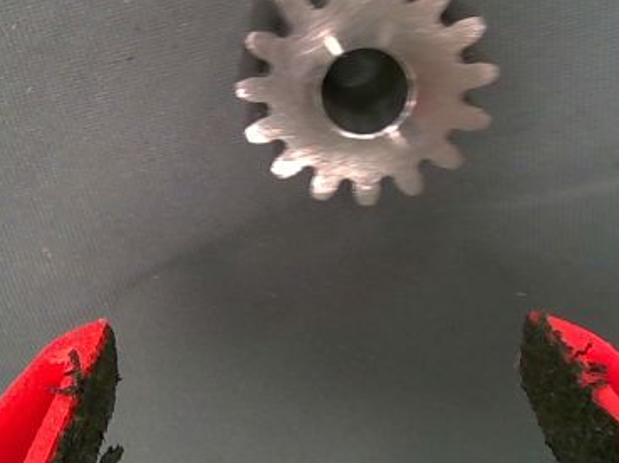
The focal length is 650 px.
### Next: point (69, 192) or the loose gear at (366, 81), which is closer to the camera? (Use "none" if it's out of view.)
The nearer one is the loose gear at (366, 81).

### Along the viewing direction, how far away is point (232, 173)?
Around 13.7 cm.

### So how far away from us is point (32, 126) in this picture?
That's 13.0 cm.

